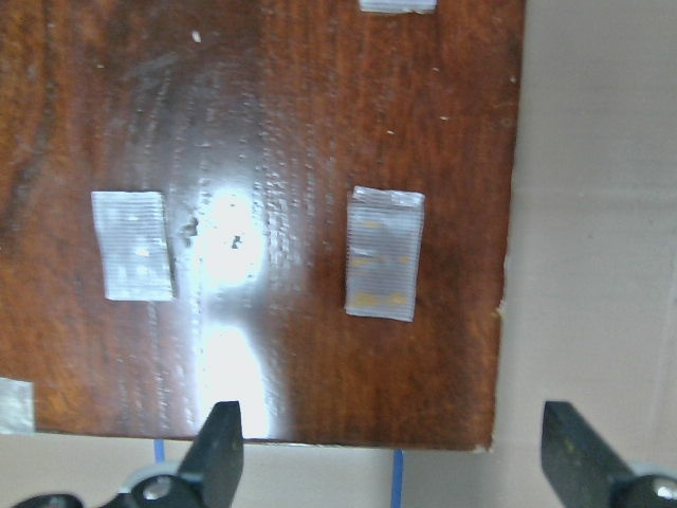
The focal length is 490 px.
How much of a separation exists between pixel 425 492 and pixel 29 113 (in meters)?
0.460

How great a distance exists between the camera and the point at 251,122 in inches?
8.72

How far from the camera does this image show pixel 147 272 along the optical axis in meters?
0.234

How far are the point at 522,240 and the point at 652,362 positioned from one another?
0.171 meters

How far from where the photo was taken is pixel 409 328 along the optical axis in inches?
9.38

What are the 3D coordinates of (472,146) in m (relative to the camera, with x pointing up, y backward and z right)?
(0.049, -0.220, 0.059)

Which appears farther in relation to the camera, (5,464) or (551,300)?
(5,464)

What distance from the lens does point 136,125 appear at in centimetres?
22.3

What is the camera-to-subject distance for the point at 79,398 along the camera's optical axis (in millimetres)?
252

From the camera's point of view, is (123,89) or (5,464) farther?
(5,464)

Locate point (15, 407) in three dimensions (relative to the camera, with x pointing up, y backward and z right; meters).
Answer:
(-0.079, -0.253, -0.169)

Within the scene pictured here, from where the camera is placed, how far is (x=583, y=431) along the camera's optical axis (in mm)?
126

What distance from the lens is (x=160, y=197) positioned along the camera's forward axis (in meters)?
0.227

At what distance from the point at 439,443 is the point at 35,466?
18.05 inches

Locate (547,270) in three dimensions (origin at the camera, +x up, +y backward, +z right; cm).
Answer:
(-1.3, -43.6, 18.3)

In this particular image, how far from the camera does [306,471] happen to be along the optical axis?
1.605 ft

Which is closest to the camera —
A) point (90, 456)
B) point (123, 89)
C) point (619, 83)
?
point (123, 89)

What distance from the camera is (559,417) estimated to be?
13.5 centimetres

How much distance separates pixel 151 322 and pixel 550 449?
0.186 m

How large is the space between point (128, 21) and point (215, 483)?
0.639ft

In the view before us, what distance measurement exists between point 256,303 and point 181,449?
32.4 centimetres

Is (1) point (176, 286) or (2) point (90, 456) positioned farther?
(2) point (90, 456)

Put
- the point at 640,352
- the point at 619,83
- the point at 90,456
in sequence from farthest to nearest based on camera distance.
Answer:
the point at 90,456
the point at 640,352
the point at 619,83
